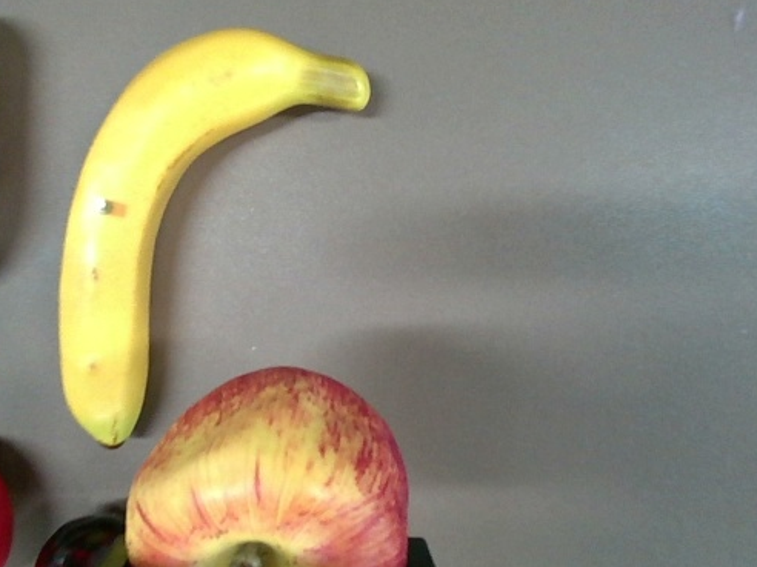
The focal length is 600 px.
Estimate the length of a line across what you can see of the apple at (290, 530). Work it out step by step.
Real size ≈ 6.3 cm
Endpoints: (126, 530), (406, 530)
Apparent size = 406 − 126 = 280 px
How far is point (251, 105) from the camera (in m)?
0.229
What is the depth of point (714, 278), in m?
0.246
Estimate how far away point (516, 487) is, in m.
0.273
